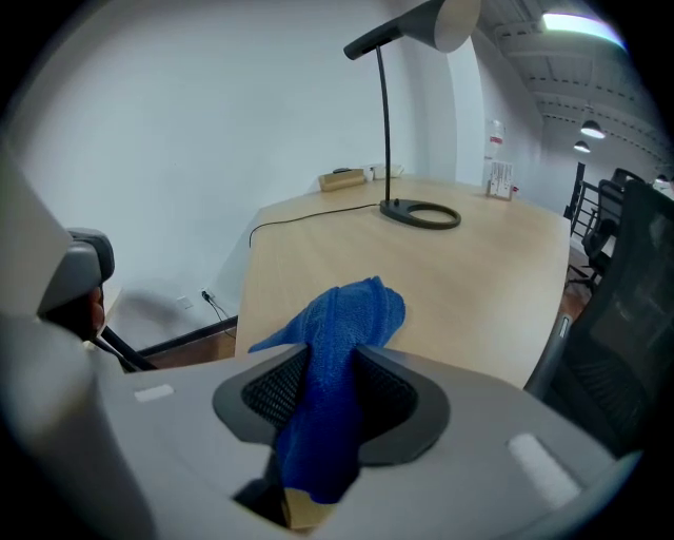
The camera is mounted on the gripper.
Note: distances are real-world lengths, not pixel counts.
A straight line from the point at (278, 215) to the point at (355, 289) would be 22.5 inches long.
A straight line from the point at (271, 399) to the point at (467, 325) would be 7.3 inches long.
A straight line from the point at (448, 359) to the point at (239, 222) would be 40.0 inches long.
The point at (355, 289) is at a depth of 5.0 inches.
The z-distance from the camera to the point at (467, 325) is 5.3 inches.
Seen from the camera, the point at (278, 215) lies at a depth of 23.5 inches.
